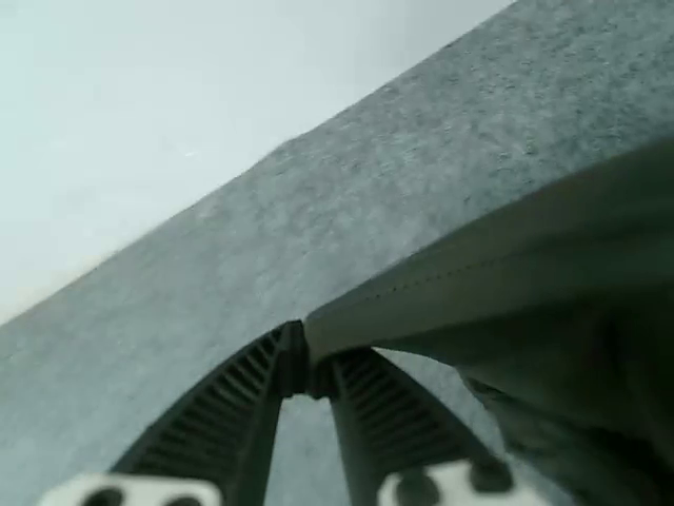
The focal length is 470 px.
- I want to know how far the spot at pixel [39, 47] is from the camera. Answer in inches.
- ~10.6 in
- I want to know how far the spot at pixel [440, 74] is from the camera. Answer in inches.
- ~12.3 in
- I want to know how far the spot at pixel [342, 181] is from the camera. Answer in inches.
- ~12.5 in
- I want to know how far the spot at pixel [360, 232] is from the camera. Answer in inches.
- ~11.6 in
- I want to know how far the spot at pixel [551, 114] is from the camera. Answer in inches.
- ~10.4 in
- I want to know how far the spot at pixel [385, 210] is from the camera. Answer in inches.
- ~11.5 in
